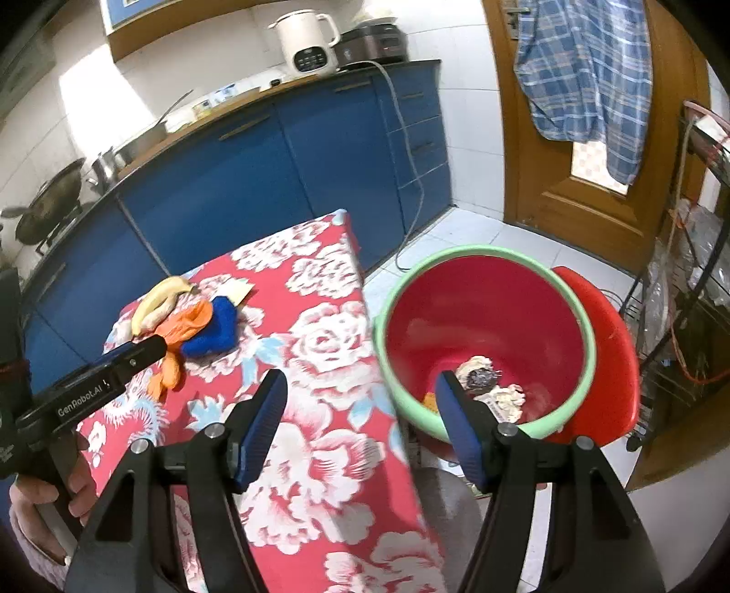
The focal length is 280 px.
how much behind the spot at column 374, row 475 is the red bin seen at column 483, row 319
Answer in mm.
About 225 mm.
Camera-to-spot at column 175, row 367 range in mm?
About 282 mm.
Say the depth of the spot at column 349, row 252. Answer in mm.
About 382 mm.
Depth estimate for the spot at column 281, row 432, please. Answer in mm.
About 222 mm.
depth from camera for the spot at column 281, row 205
Answer in mm.
About 767 mm.
